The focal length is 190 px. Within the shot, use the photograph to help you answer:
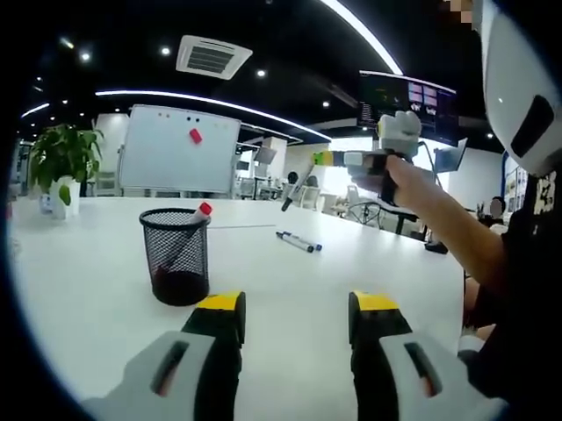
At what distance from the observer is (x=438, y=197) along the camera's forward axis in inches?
8.68

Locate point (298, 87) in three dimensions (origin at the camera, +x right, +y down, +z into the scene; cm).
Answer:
(9.4, -252.4, 308.9)

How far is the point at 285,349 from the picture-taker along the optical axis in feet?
0.466

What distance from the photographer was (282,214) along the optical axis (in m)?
0.874

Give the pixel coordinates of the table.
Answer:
[88,289]

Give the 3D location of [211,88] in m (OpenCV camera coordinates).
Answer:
(-1.681, -2.572, 2.889)

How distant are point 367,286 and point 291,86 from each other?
3.845 metres

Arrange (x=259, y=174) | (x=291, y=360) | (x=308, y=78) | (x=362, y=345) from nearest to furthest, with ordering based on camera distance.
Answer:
(x=362, y=345)
(x=291, y=360)
(x=308, y=78)
(x=259, y=174)

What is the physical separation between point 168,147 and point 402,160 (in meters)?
1.368

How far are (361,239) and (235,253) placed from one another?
41.2cm

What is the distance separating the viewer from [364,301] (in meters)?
0.090

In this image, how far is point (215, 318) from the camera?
2.98 inches

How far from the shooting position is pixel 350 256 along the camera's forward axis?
422 millimetres

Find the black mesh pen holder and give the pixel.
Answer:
[178, 254]

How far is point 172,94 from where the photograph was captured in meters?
2.625

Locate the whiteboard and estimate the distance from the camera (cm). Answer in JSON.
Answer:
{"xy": [178, 149], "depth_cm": 108.6}

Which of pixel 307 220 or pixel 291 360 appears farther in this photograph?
pixel 307 220

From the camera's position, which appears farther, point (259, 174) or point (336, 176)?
point (336, 176)

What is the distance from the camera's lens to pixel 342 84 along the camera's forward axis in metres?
2.797

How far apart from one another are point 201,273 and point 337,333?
16.8 centimetres
